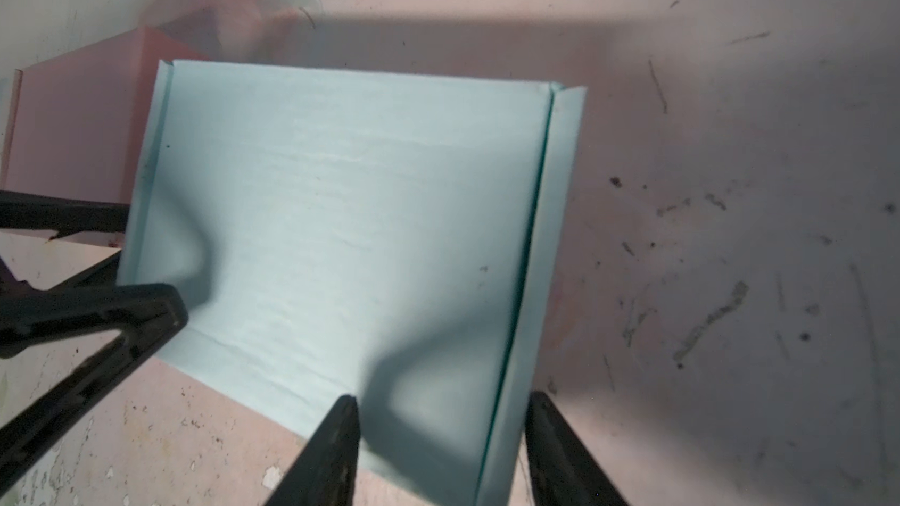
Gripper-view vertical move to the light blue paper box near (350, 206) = up
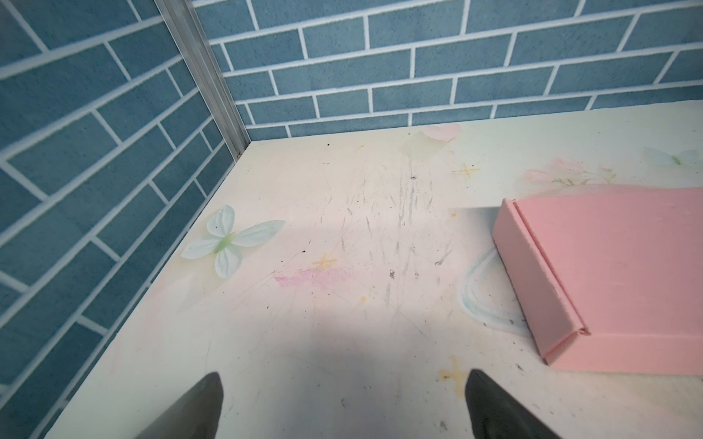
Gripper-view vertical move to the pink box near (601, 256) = up
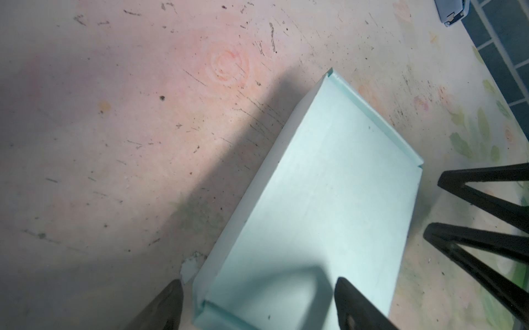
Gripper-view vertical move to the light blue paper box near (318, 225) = up
